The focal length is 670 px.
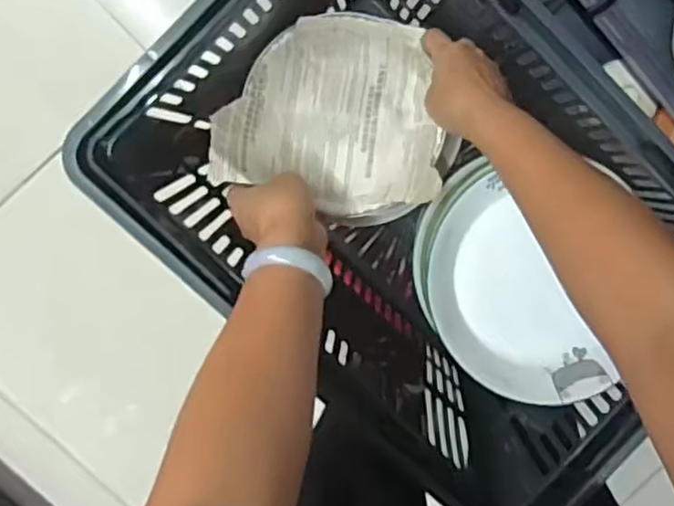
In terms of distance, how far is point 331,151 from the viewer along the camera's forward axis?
1.991 ft

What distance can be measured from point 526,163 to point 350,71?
236 millimetres

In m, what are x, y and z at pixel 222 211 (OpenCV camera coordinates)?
(-0.095, -0.036, 0.591)

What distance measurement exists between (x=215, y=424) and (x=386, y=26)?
0.36 metres

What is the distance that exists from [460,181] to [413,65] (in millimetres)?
117

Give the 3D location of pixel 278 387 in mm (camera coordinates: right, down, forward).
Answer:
(-33, 78, 414)

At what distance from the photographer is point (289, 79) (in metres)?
0.61

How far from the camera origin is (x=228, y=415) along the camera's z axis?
0.40 m

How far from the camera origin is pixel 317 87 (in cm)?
61.3

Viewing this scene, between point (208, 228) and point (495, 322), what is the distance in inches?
9.97

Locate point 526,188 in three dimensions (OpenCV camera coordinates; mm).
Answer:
(124, -42, 430)

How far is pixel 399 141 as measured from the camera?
0.60 m

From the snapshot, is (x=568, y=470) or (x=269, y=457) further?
(x=568, y=470)

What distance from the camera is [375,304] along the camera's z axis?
0.71 meters

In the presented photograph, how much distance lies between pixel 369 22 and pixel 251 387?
336mm

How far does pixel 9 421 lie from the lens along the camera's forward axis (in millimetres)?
1272

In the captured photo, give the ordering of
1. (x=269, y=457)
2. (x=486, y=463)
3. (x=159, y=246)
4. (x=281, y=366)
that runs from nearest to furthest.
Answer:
(x=269, y=457) → (x=281, y=366) → (x=159, y=246) → (x=486, y=463)

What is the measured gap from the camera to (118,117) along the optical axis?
0.50 metres

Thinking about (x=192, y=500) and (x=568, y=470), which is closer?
(x=192, y=500)

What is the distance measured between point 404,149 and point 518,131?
0.17 metres

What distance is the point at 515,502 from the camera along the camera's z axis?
1.841ft

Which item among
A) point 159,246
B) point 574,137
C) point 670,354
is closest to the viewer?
point 670,354
